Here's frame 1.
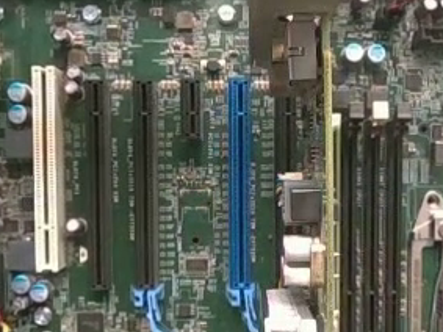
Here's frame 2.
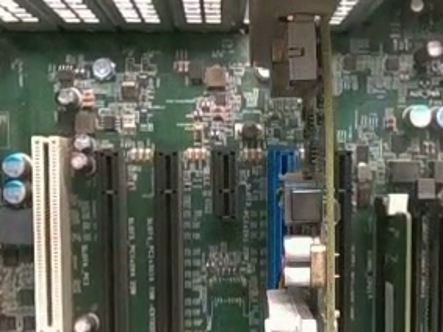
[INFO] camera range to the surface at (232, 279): 23 centimetres
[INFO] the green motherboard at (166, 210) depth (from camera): 22 centimetres
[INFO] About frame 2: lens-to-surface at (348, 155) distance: 22 centimetres
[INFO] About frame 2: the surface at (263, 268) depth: 23 centimetres
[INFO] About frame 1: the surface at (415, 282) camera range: 27 centimetres
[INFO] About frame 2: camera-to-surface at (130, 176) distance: 23 centimetres
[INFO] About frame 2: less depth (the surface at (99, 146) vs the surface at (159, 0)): The surface at (159, 0)
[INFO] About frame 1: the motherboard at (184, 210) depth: 27 centimetres
